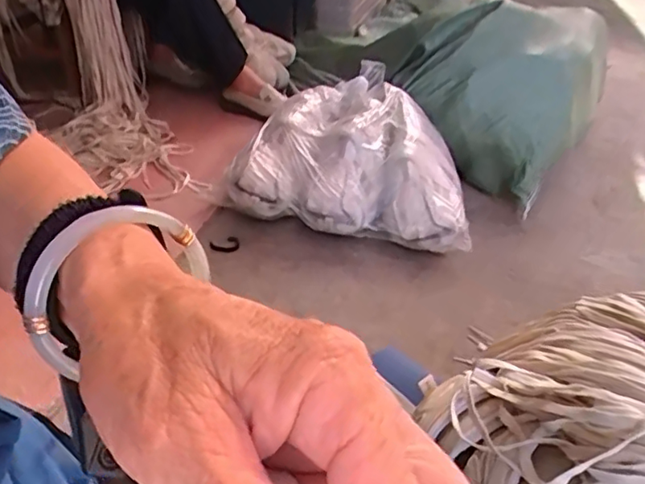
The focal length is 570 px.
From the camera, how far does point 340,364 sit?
138 mm

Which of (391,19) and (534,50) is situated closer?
(534,50)

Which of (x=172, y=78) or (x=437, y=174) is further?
(x=172, y=78)

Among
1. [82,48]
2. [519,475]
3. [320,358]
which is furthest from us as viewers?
[82,48]

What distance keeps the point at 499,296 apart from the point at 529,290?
0.056m

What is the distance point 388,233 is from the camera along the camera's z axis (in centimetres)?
112.5

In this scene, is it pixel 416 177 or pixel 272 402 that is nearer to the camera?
pixel 272 402

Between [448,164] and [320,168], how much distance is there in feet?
0.925

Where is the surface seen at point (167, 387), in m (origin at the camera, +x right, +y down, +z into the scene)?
(-0.036, 0.034, 0.134)

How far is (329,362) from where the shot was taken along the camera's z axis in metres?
0.138

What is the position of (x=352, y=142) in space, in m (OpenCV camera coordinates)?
(0.061, -0.200, 1.154)

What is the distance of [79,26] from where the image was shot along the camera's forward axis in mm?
1443

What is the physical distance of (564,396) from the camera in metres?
0.396

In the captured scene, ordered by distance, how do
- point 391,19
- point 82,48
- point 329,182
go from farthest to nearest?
point 391,19, point 82,48, point 329,182

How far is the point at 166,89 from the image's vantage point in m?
1.645

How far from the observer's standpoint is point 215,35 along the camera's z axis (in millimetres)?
1591

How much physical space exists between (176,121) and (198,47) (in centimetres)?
22.1

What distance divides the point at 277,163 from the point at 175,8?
72.3 cm

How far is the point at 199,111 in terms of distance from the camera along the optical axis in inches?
62.34

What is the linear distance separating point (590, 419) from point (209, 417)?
0.311 m

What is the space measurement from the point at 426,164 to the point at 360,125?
166 millimetres

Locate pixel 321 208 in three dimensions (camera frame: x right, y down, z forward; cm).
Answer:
(-0.2, -6.5, 111.7)

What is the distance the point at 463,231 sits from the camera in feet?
3.603
